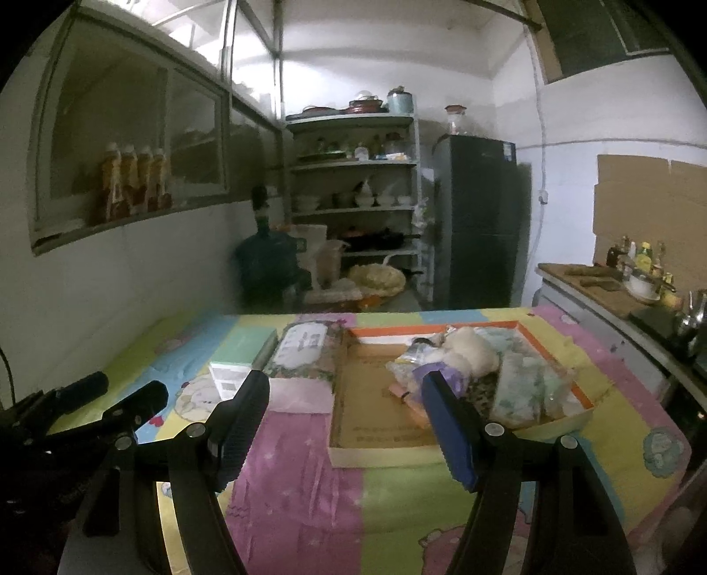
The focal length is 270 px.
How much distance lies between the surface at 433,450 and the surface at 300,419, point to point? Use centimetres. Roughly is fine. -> Roughly 15 cm
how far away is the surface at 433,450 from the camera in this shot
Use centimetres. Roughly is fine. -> Roughly 21 cm
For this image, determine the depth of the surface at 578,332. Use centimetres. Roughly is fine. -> Roughly 39 cm
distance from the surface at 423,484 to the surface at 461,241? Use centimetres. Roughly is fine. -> Roughly 189 cm
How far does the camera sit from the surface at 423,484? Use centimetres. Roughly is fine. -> Roughly 20 cm
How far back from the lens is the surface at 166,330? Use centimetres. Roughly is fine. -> Roughly 53 cm
